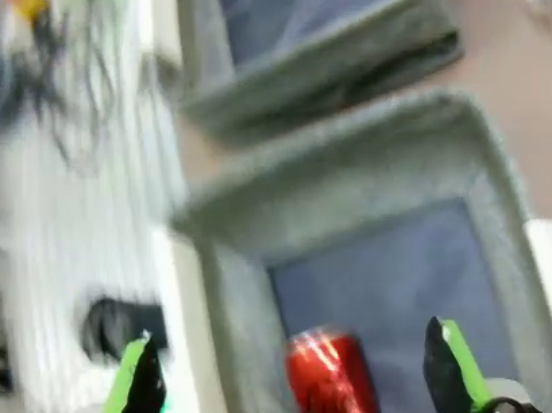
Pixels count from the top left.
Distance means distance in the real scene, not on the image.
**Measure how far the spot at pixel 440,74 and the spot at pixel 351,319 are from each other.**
roughly 210 mm

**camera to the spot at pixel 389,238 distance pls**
roughly 318 mm

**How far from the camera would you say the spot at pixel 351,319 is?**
roughly 321 mm

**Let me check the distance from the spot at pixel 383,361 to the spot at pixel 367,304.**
roughly 39 mm

